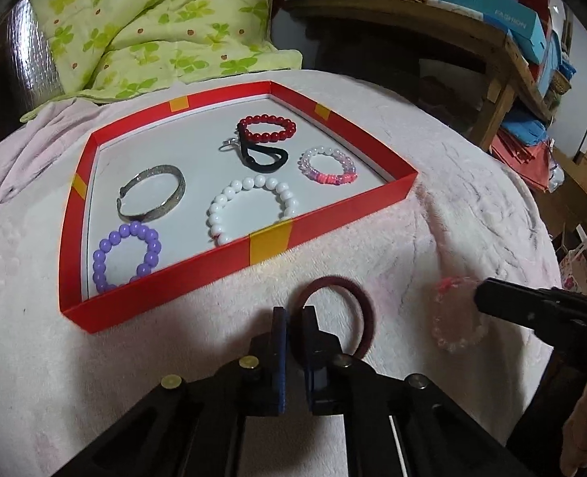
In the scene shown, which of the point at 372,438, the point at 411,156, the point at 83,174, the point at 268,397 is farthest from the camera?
the point at 411,156

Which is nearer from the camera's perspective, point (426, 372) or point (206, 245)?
point (426, 372)

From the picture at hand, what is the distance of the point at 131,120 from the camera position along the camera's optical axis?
0.242 metres

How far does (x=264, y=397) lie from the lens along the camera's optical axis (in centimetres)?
6.6

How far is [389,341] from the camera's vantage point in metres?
0.121

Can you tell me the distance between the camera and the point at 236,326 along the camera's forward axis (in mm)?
122

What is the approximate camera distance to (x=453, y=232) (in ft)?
0.595

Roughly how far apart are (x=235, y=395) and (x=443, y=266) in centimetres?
16.1

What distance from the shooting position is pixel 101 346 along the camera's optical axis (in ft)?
0.335

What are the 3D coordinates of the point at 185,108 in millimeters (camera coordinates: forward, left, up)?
(276, 143, 177)

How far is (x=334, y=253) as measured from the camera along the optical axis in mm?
157

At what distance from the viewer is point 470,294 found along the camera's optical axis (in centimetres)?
11.5

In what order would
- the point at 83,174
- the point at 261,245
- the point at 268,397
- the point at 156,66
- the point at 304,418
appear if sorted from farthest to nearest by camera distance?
the point at 156,66
the point at 83,174
the point at 261,245
the point at 304,418
the point at 268,397

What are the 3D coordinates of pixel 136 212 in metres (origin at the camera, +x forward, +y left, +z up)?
(0.162, 0.120, 0.021)

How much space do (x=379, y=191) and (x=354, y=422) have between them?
14.5 centimetres

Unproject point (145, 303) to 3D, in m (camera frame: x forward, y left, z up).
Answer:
(0.113, 0.080, -0.035)

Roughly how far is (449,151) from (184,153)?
352mm

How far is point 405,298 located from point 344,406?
0.093m

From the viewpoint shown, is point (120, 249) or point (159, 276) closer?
point (159, 276)

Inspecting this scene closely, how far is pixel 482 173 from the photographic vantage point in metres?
0.281

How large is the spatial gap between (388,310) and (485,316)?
0.065m

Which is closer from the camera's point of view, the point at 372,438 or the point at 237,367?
the point at 372,438

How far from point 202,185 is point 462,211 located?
0.797 feet
